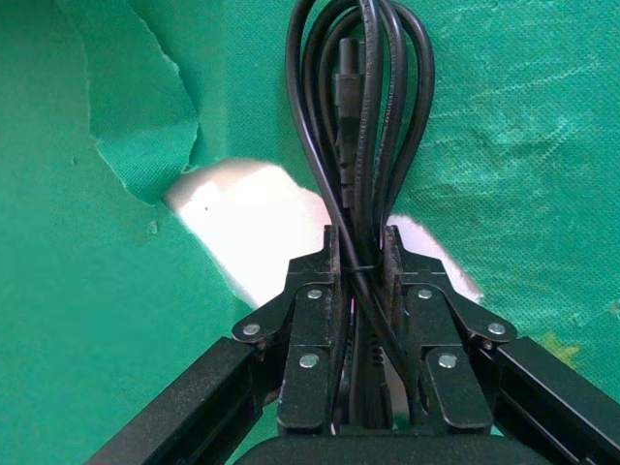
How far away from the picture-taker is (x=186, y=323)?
0.844 ft

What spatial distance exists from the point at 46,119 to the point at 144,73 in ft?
0.283

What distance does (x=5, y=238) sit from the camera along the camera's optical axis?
308 millimetres

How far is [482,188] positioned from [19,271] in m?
0.312

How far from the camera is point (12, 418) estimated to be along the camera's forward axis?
34.5 centimetres

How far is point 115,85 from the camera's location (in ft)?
0.786

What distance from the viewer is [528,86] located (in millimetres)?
162

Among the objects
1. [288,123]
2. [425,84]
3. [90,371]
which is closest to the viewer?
[425,84]

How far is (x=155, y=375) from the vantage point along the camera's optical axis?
0.276 metres

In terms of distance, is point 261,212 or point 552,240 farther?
point 261,212

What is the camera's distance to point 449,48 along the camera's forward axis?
17.0 cm

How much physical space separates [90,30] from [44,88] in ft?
0.183

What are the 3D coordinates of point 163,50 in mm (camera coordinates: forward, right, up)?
(227, -77, 96)

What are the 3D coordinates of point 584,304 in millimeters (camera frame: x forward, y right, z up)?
(168, 115, -30)

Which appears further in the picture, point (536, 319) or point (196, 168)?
point (196, 168)

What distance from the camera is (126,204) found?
259 millimetres

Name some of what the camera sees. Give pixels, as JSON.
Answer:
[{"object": "power cord", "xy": [358, 107]}]

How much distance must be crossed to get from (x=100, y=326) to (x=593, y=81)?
0.305 meters
